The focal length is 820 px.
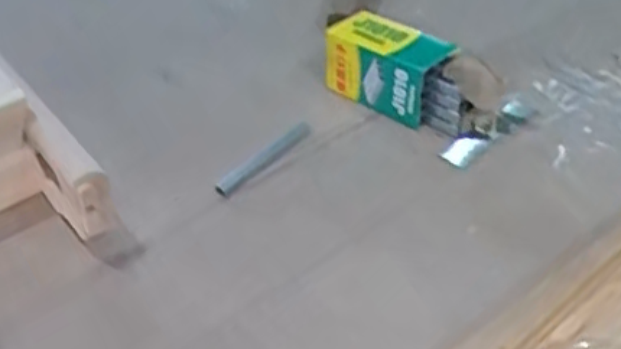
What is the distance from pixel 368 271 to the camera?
62.0 centimetres

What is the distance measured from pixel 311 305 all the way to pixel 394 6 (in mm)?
416

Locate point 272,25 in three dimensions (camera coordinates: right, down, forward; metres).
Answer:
(-0.051, -0.199, 1.100)

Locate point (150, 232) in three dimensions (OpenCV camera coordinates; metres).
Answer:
(-0.132, 0.048, 0.670)

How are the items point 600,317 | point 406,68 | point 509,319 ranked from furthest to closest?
point 406,68
point 600,317
point 509,319

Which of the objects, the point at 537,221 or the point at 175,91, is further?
the point at 175,91

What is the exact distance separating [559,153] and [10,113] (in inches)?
17.83

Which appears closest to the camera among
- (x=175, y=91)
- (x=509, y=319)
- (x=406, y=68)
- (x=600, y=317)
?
(x=509, y=319)

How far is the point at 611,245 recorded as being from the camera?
655mm

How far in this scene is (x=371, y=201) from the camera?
0.69 m

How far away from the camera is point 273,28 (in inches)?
43.31

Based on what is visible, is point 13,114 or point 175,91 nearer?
point 13,114

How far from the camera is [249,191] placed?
71.0cm

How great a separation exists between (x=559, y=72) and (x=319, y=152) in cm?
24.2

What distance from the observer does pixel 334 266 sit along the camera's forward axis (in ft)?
2.04

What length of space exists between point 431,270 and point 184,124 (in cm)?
50.7

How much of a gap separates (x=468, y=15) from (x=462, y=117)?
19.7 cm

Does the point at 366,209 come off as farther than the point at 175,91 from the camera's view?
No

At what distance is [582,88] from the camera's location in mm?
769

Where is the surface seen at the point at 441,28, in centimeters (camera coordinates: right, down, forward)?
(13.4, -15.1, 86.1)

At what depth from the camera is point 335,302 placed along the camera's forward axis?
59.7 centimetres

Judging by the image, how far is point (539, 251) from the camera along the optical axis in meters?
0.61

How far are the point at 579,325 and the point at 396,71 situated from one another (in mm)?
261
